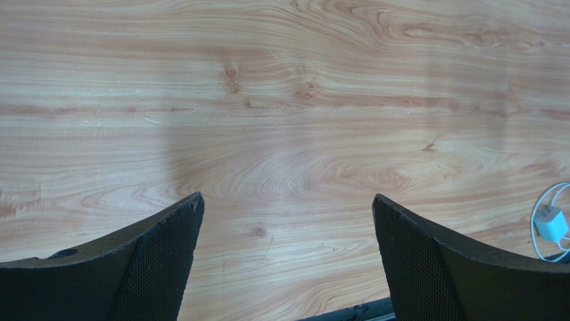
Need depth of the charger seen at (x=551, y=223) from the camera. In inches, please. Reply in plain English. From the viewpoint of this photo, the charger seen at (x=551, y=223) is 18.5 in away.
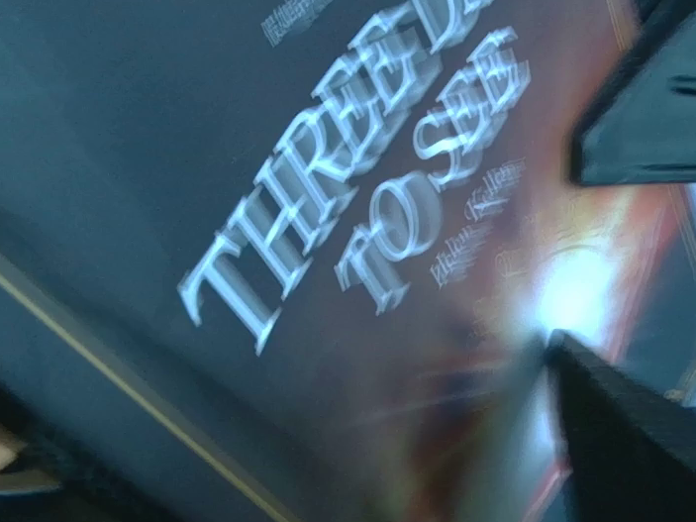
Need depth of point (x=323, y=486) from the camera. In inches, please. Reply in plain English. From the viewpoint of this photo, point (x=323, y=486) is 3.9 in away.
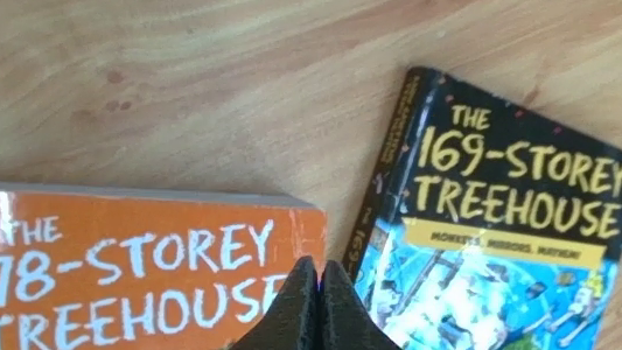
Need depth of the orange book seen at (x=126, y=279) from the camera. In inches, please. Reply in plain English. From the viewpoint of this photo, the orange book seen at (x=126, y=279) is 10.6 in away.
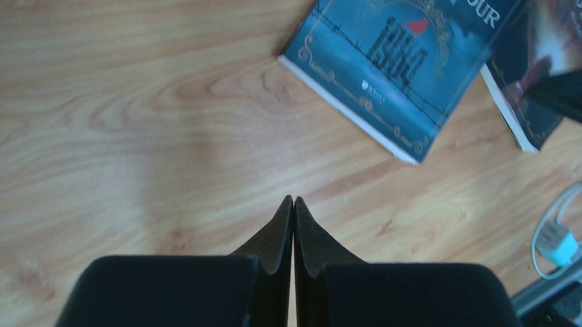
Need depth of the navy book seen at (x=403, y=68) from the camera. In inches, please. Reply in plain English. From the viewpoint of this photo, the navy book seen at (x=403, y=68) is 9.2 in away.
